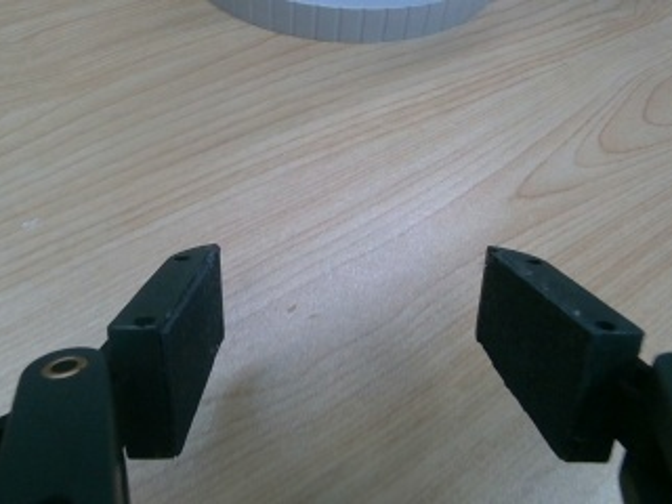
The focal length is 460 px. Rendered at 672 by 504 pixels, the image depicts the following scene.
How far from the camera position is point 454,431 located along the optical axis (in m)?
0.115

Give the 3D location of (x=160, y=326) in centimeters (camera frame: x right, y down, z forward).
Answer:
(-2.6, 1.1, 6.7)

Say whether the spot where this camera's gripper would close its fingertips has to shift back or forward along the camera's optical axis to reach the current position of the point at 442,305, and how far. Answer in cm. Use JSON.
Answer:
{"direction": "forward", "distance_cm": 2.0}

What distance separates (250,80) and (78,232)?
0.091 metres

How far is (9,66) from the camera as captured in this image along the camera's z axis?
0.178 m

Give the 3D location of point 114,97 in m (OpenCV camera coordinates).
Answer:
(-0.087, -0.060, 0.173)

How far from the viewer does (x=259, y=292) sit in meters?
0.131

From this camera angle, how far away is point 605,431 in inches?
2.85

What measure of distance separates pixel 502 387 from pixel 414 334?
0.026 metres

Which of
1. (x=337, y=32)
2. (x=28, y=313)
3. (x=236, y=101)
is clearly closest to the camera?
(x=28, y=313)

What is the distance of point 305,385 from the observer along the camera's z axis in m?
0.117

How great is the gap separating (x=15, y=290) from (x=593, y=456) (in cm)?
14.3

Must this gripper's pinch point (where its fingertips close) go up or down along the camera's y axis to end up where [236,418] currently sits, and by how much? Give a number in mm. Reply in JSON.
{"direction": "down", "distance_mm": 34}

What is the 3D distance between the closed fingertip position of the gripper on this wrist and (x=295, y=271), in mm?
27

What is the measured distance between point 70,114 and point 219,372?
11.9cm

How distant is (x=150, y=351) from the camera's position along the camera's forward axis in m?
0.066

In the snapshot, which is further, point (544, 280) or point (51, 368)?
point (544, 280)

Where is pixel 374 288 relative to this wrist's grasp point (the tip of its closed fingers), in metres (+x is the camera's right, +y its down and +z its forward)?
(0.008, 0.003, 0.021)

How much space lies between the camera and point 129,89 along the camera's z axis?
0.577ft

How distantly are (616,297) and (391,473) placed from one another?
87 millimetres

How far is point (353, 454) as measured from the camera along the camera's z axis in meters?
0.109

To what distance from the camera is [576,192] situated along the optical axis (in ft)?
0.537

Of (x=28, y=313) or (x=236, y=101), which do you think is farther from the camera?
(x=236, y=101)

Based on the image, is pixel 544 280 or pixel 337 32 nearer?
pixel 544 280

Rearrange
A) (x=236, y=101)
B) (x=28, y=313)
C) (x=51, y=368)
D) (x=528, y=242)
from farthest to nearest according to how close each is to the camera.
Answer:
(x=236, y=101) > (x=528, y=242) > (x=28, y=313) > (x=51, y=368)

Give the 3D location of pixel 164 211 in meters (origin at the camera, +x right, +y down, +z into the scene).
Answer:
(-0.055, -0.013, 0.144)
